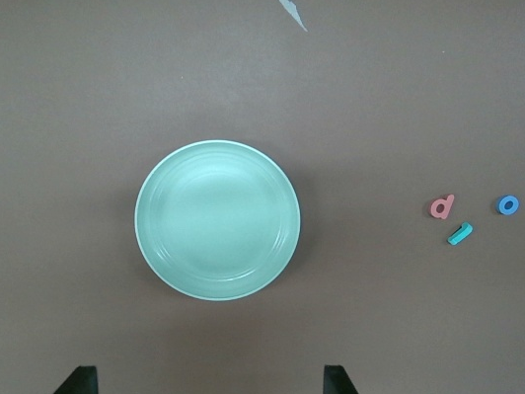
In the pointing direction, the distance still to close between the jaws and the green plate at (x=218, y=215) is 317 millimeters.
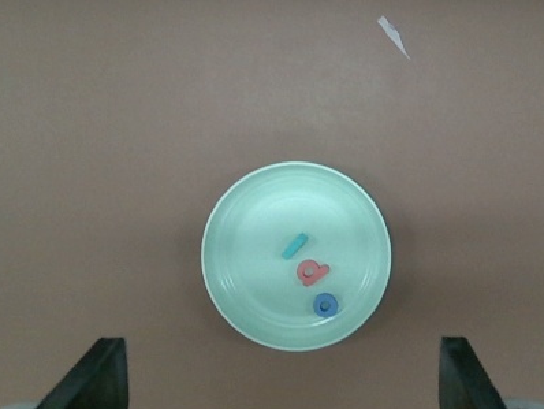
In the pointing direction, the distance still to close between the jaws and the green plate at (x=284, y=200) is 404 millimeters.
